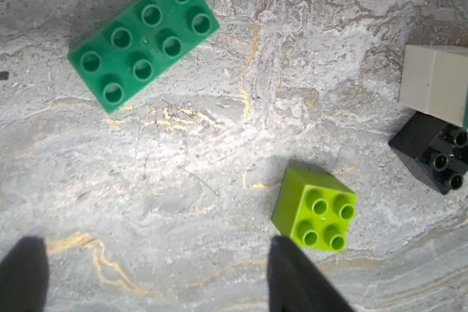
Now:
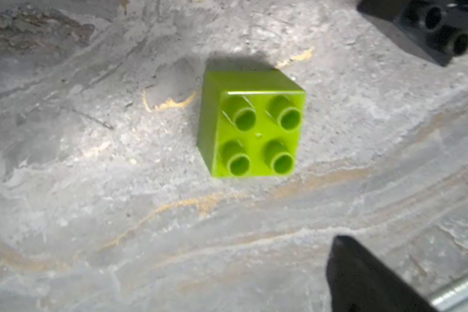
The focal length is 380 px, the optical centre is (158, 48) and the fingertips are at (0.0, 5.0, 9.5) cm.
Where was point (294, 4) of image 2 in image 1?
[350, 133]
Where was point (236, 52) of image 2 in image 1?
[309, 158]
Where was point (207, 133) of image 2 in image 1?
[286, 211]
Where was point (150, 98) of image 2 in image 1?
[248, 179]
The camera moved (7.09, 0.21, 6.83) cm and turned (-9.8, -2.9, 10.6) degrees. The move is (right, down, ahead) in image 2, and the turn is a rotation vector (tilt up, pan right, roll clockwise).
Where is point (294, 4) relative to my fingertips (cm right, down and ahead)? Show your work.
Same point in image 1: (350, 133)
Lens distortion: small
Without the rotation = (350, 133) rotated by (9.8, 2.9, -10.6) degrees = (378, 30)
Parallax in x = 378 − 294 = 84 px
Pixels from centre = 378 − 158 = 220 px
Depth = (focal length × move right − pixels from centre × move ahead) / parallax = (380 × 7.09 − 220 × 6.83) / 84 = (2694.2 − 1502.6) / 84 = 1191.6 / 84 = 14.2 cm
Right of the camera = (x − centre x) × depth / focal length = (294 − 158) × 14.2 / 380 = 5.1 cm
Down from the camera = (y − centre y) × depth / focal length = (4 − 48) × 14.2 / 380 = -1.6 cm
From the fingertips = (right, down, depth) − fingertips = (5.1, -1.6, 14.2) − (0.0, 5.0, 9.5) = (5.1, -6.6, 4.7) cm
Between the fingers? no
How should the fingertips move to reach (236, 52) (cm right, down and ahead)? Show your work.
Same point in image 1: (309, 158)
Lens distortion: small
Without the rotation = (309, 158) rotated by (9.8, 2.9, -10.6) degrees = (339, 61)
Parallax in x = 339 − 236 = 103 px
Pixels from centre = 339 − 158 = 181 px
Depth = (focal length × move right − pixels from centre × move ahead) / parallax = (380 × 7.09 − 181 × 6.83) / 103 = (2694.2 − 1236.23) / 103 = 1457.97 / 103 = 14.2 cm
Right of the camera = (x − centre x) × depth / focal length = (236 − 158) × 14.2 / 380 = 2.9 cm
Down from the camera = (y − centre y) × depth / focal length = (52 − 48) × 14.2 / 380 = 0.1 cm
From the fingertips = (right, down, depth) − fingertips = (2.9, 0.1, 14.2) − (0.0, 5.0, 9.5) = (2.9, -4.9, 4.7) cm
Between the fingers? no
